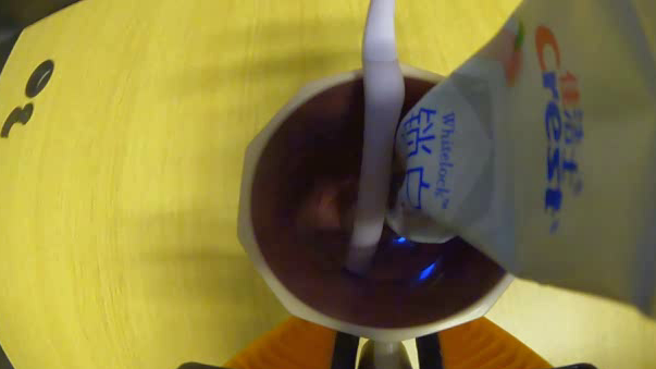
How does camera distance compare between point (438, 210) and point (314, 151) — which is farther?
point (314, 151)

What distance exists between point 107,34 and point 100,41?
11mm

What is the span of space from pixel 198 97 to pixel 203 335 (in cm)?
18.7

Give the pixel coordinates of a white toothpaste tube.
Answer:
(599, 152)

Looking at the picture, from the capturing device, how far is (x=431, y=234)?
0.278ft

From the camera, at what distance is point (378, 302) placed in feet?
0.314

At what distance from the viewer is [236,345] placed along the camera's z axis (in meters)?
0.194

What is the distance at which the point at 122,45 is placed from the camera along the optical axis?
0.269m

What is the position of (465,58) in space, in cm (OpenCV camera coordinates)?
(9.9, -10.4, 22.5)

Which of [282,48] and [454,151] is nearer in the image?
[454,151]

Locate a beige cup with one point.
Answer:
[306, 196]

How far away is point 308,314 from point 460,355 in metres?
0.045

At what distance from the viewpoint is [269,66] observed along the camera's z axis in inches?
9.50

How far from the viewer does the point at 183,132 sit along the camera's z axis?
0.235 meters

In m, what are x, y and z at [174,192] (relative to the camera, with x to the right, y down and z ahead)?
(-0.106, 0.009, 0.224)

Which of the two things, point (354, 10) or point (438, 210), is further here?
point (354, 10)

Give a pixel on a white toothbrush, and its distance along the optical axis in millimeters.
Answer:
[382,44], 84 millimeters

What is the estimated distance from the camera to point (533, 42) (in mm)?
42

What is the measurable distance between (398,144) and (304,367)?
2.88 inches

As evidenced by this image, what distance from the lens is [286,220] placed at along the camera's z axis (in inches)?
4.09
